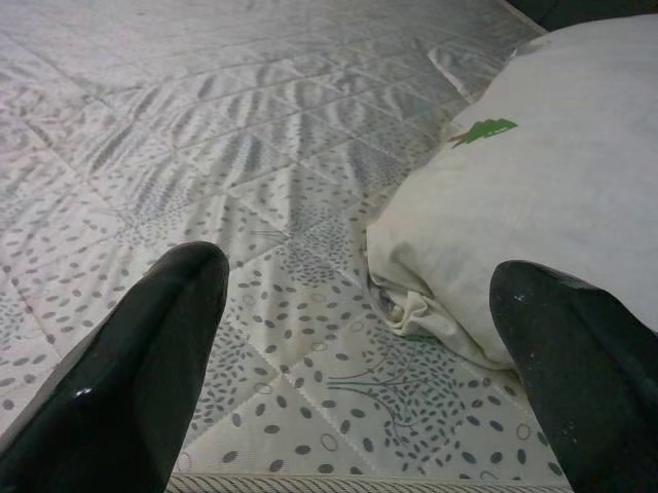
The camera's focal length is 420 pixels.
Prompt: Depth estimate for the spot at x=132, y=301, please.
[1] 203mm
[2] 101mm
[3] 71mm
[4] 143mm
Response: 3

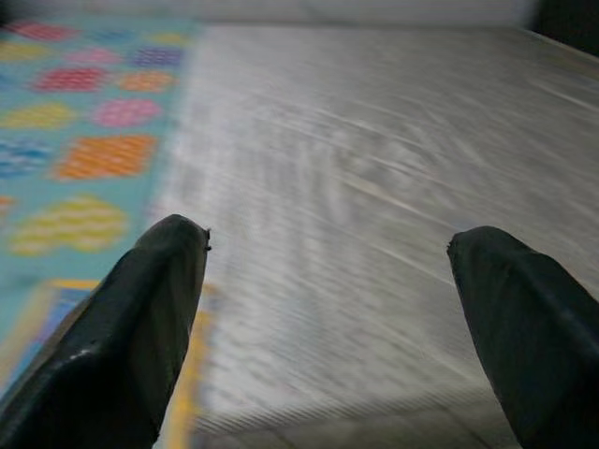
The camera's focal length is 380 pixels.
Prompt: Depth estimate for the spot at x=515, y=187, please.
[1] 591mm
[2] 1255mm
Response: 1

